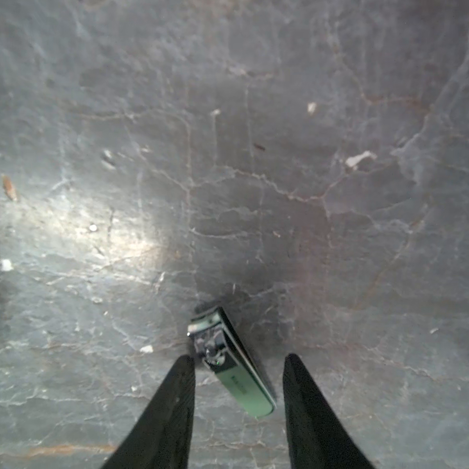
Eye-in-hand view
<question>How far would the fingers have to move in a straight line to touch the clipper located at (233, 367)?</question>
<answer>My estimate: 0.5 centimetres.</answer>
